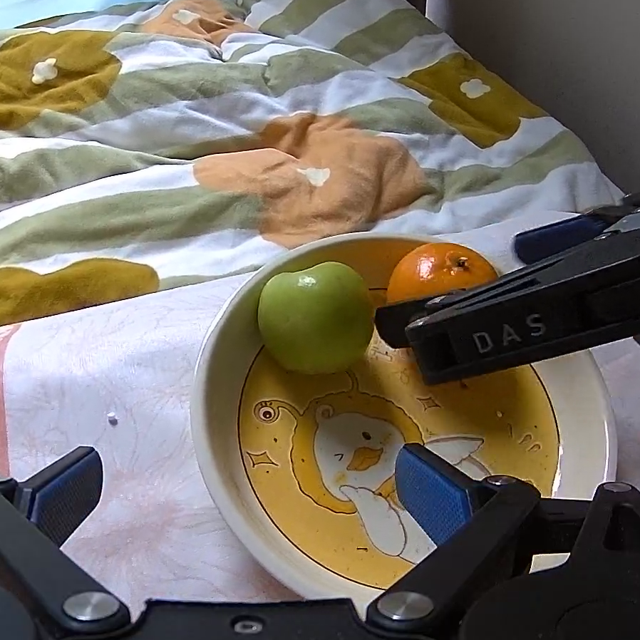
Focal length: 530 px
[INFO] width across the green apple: 2.1in.
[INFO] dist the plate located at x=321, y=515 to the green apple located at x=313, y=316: 3.4in.
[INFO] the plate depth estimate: 8.6in.
